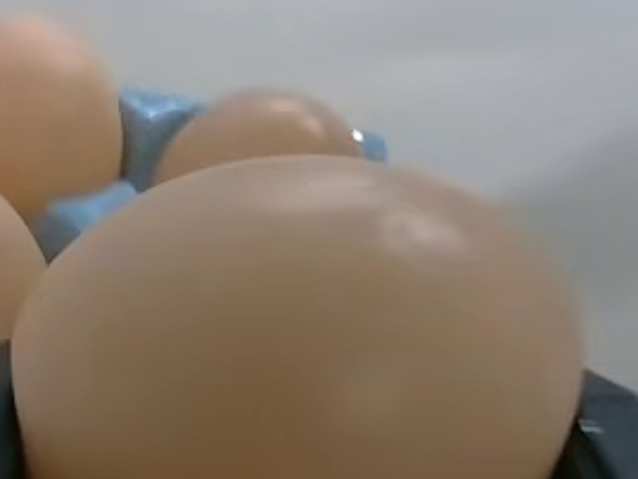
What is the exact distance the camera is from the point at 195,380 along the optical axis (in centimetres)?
7.0

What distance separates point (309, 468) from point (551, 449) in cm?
2.0

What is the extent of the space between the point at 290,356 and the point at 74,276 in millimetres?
21

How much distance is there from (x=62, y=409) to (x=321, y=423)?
0.068 ft

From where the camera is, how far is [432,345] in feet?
0.241

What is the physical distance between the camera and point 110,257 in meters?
0.078

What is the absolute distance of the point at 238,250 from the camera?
7.5 cm

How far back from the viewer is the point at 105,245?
7.9 cm

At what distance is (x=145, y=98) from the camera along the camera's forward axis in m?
0.180

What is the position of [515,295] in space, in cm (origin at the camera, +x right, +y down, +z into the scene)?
(1.6, 0.5, 8.0)

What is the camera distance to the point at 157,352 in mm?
71

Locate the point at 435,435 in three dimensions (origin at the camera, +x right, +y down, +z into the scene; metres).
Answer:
(0.009, 0.015, 0.071)

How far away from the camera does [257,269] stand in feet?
0.242

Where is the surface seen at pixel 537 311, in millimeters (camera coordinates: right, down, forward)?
(18, 6, 81)

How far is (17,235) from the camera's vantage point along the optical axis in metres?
0.125

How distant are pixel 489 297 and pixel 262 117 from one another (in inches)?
3.97

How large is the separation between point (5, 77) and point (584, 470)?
128mm
